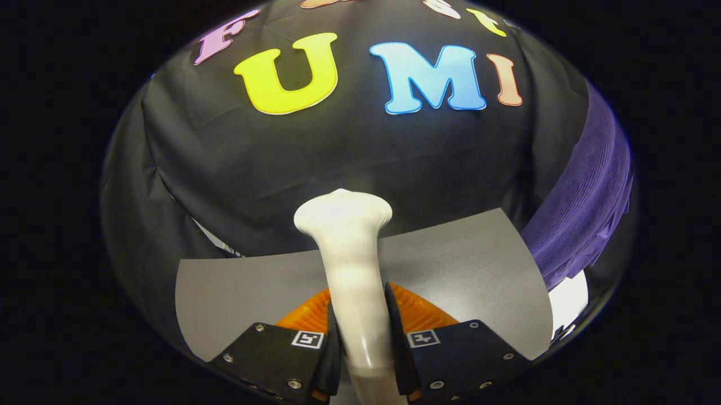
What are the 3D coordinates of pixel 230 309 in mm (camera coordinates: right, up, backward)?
(-171, -144, -150)

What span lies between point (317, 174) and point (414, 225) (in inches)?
20.60

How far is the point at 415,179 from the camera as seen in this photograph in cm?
67.9

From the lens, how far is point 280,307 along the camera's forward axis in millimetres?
154

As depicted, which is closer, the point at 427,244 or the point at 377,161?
the point at 427,244

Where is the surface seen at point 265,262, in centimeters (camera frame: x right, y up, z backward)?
(-12.6, -7.6, -19.9)

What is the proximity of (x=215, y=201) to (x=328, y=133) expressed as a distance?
0.489 meters

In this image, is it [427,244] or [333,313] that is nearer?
[333,313]

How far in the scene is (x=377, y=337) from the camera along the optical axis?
8.5cm

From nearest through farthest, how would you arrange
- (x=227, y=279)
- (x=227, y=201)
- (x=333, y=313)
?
(x=333, y=313) < (x=227, y=279) < (x=227, y=201)

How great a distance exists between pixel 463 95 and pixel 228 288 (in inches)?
32.32

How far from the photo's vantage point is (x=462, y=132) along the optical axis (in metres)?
0.561

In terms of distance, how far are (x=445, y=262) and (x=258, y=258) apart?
0.740 ft

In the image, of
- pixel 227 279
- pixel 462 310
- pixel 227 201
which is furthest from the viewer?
pixel 227 201

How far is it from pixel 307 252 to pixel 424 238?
13.6cm

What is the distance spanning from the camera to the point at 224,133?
1.253 ft

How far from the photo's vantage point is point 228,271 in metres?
0.192

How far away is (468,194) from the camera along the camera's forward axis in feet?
2.621

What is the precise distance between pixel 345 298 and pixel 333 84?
1.830ft

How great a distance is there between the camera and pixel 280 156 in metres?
0.503

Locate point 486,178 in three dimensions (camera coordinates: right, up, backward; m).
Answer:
(0.584, 0.178, -0.750)

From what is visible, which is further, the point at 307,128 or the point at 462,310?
the point at 307,128

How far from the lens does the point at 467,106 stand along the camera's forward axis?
48.4 cm
